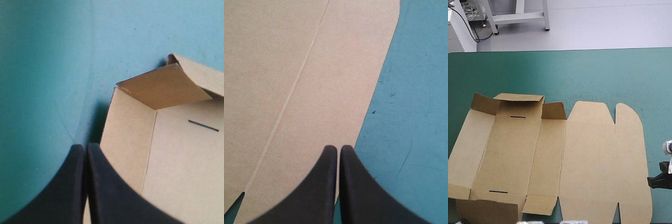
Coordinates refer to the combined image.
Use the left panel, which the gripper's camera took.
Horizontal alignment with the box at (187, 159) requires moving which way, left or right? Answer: From what I can see, right.
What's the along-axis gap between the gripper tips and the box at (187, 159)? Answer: Approximately 19.4 centimeters.
